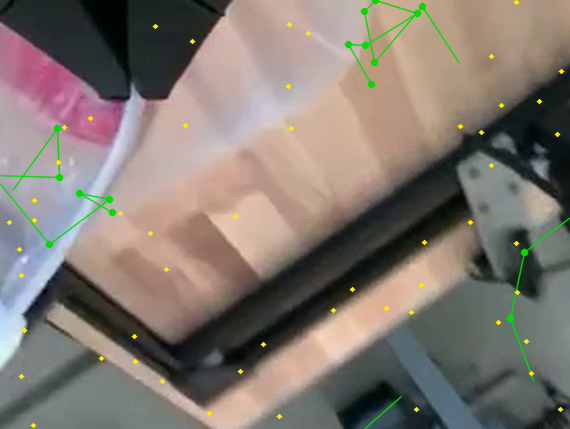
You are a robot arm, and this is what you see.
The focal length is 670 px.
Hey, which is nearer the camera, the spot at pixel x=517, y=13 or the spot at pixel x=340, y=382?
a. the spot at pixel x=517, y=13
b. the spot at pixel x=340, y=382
a

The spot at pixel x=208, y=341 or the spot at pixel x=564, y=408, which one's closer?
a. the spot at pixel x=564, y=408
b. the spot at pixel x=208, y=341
b

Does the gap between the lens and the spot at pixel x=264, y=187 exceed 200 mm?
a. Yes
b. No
a

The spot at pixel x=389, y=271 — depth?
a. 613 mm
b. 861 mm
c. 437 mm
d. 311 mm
a

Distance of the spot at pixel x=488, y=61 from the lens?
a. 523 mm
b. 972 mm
a

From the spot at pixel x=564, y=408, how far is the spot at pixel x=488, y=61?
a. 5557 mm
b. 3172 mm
b

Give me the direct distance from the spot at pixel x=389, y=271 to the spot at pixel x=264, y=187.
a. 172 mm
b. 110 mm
a

